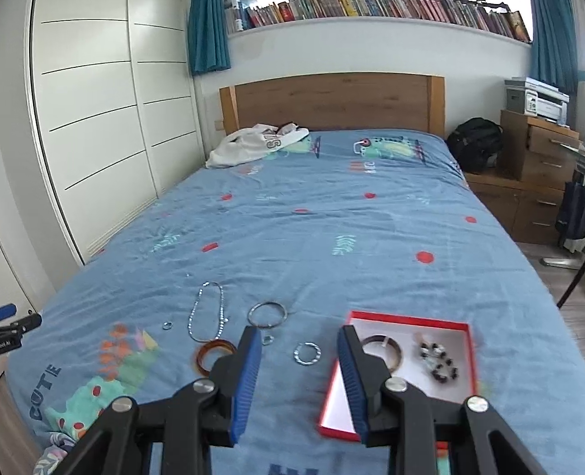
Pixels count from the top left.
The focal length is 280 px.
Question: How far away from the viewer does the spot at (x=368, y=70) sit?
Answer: 1.53 metres

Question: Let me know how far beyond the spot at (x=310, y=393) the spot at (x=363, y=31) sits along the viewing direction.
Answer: 1.06 metres

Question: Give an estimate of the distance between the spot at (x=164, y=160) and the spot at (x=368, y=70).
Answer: 1.46 metres

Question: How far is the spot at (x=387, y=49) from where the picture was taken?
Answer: 1.42 metres

